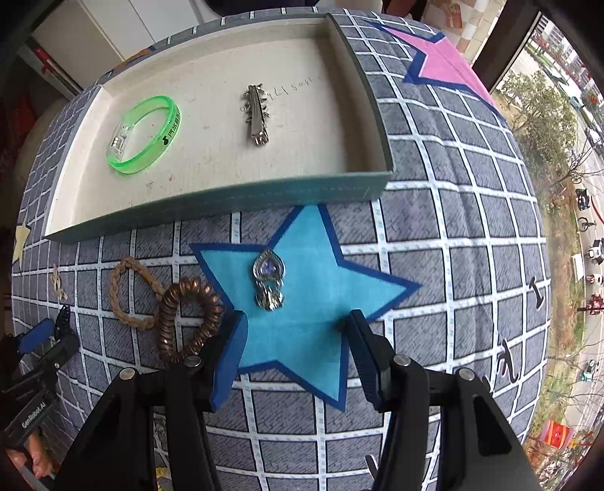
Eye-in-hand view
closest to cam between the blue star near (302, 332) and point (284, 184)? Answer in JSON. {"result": "point (284, 184)"}
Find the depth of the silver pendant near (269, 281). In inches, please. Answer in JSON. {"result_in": 5.2}
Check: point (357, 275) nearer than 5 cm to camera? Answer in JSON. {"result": false}
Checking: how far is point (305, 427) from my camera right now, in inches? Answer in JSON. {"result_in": 4.7}
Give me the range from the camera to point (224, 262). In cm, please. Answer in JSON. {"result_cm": 13.7}
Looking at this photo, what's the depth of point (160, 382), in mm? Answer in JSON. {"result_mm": 61}
